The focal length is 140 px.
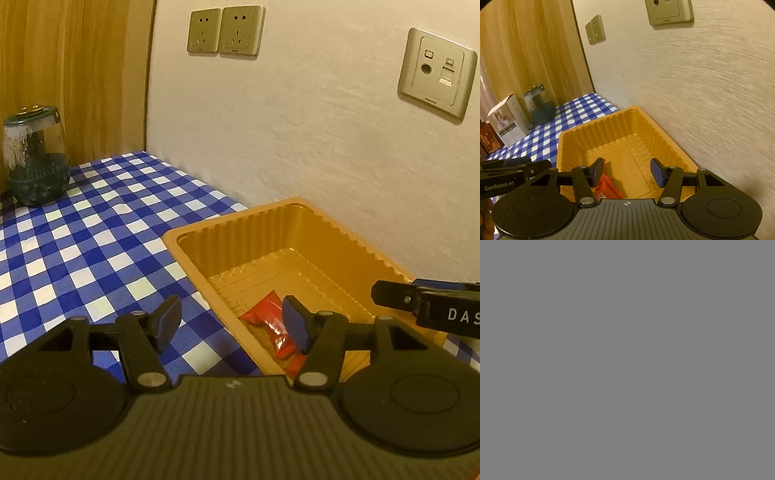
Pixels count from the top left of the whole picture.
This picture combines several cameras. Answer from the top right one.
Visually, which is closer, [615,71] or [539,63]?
[615,71]

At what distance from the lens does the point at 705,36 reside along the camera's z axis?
0.121m

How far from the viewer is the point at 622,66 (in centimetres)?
34.5

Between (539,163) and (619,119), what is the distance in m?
0.225

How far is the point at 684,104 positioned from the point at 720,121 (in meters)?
0.071

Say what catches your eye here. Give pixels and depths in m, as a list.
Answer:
- orange tray (620, 127): 0.350 m

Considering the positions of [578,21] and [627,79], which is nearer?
[627,79]

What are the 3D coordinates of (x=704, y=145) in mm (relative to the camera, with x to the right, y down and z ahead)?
(133, 30, 210)

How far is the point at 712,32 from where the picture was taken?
0.109 m

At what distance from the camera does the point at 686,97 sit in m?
0.205

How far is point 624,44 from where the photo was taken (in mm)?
283

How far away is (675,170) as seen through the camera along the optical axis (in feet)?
0.294

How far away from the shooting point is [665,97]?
0.253 meters

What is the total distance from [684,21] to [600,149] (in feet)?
1.056

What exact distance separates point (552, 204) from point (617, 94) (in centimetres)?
44.0

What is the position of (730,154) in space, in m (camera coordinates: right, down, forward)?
(0.155, 0.040, 0.162)

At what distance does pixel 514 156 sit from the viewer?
394mm

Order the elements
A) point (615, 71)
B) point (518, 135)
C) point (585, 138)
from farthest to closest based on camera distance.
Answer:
point (518, 135)
point (615, 71)
point (585, 138)
